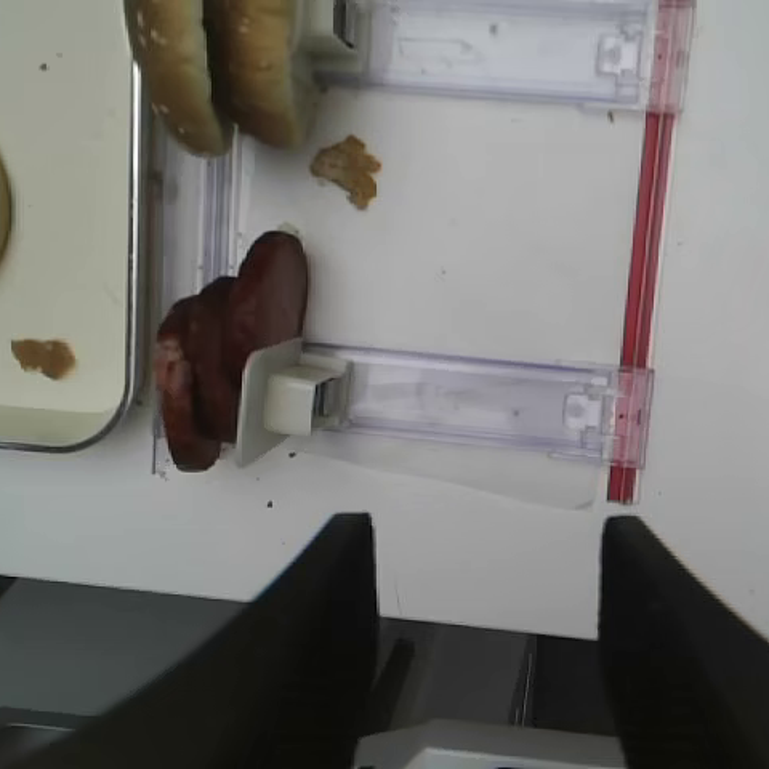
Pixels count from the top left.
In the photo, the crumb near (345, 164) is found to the left of the gripper.
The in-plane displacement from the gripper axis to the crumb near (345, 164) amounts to 5 centimeters left and 3 centimeters up.
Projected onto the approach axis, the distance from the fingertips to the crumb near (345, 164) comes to 20 centimeters.
